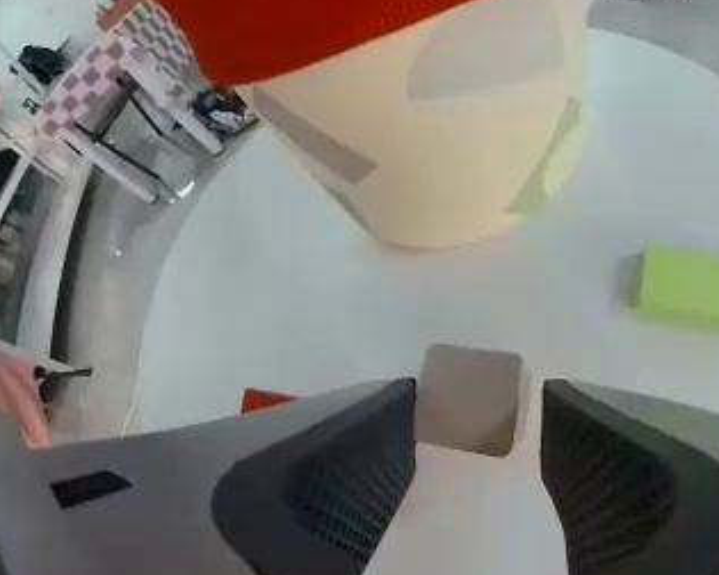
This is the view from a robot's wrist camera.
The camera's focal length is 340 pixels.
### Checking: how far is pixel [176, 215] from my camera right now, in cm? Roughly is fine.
~171 cm.

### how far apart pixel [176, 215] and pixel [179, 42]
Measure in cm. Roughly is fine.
~83 cm.

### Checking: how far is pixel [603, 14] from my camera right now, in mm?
~779 mm.

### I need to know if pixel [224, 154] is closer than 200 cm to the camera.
Yes.

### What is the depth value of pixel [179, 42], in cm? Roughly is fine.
~144 cm.

